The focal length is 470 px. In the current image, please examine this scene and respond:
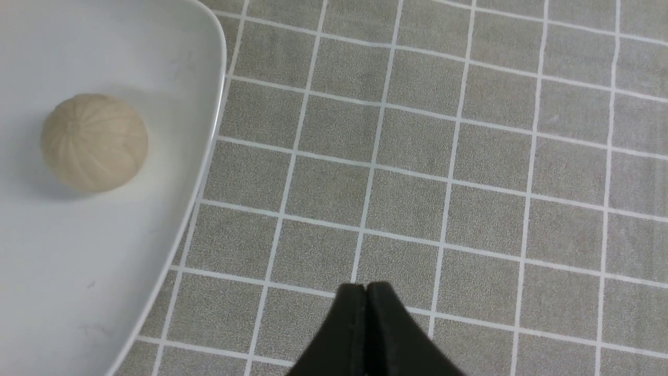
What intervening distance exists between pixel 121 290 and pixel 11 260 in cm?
6.3

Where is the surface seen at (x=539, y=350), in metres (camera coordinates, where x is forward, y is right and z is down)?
(0.273, 0.112, 0.088)

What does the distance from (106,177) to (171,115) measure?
58 mm

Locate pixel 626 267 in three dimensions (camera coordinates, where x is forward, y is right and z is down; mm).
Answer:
(286, 170, 43)

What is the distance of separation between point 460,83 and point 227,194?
0.163 m

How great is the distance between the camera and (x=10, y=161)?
0.886 feet

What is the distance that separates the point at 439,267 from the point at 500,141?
90 mm

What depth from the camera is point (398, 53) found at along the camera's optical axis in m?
0.310

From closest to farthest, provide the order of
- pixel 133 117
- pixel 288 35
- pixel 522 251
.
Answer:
pixel 133 117 → pixel 522 251 → pixel 288 35

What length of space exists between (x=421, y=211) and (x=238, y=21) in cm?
17.0

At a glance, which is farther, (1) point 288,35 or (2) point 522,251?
(1) point 288,35

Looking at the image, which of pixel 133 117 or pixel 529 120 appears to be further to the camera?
pixel 529 120

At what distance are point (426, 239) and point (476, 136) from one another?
7.4 cm

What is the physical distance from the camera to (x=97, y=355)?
24.8 cm

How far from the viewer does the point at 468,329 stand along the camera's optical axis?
0.273 m

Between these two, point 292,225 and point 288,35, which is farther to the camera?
point 288,35

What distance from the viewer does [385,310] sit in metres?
0.098

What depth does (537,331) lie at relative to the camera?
27.5cm

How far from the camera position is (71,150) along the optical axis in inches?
9.38

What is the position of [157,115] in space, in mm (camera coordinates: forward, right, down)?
(284, -112, -49)

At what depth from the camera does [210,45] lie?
0.280 metres

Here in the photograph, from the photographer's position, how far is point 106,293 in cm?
25.8

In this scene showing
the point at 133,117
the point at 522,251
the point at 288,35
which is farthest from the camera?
the point at 288,35
